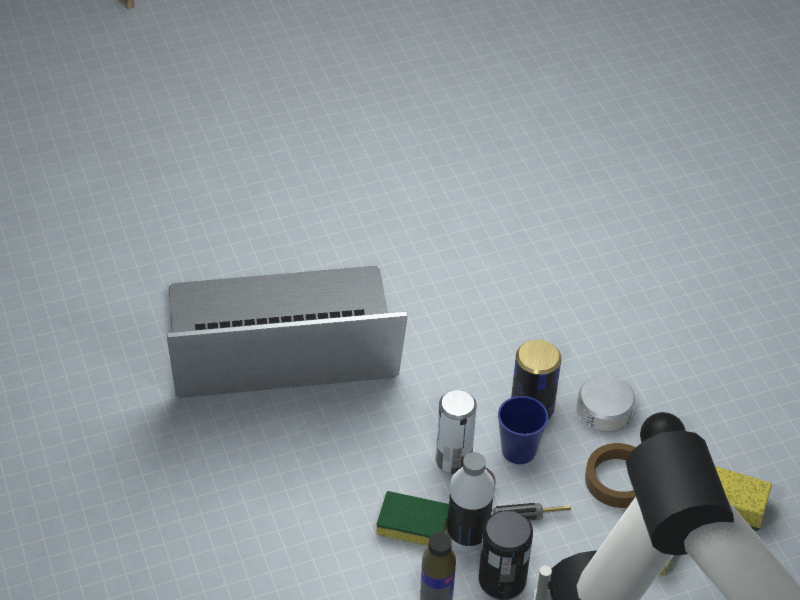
Is the can located at (x=606, y=403) more than 0.1 m in width?

no

distance the roll of tape located at (x=597, y=486) and the cup located at (x=521, y=428)
(in m) Digits only.

0.15

